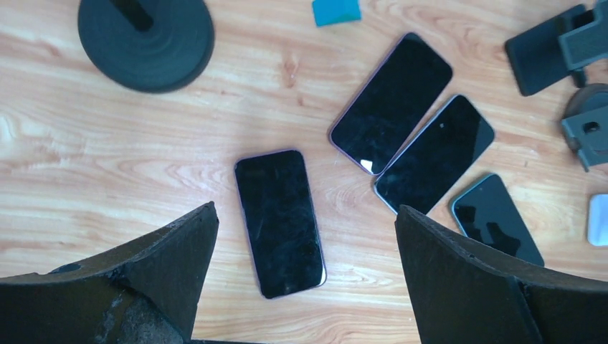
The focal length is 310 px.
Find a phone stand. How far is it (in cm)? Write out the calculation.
Pixel: (146, 37)
Edges: (83, 46), (213, 46)
Span in the image = 213 - 83 = 130 px
Actual span: about 10.8 cm
Distance from the camera = focal length * actual span / span in the image = 310 * 10.8 / 130 = 25.8 cm
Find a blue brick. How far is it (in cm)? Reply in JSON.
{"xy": [340, 13], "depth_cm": 31.2}
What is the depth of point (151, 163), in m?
0.29
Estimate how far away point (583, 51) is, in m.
0.29
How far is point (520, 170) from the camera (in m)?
0.37
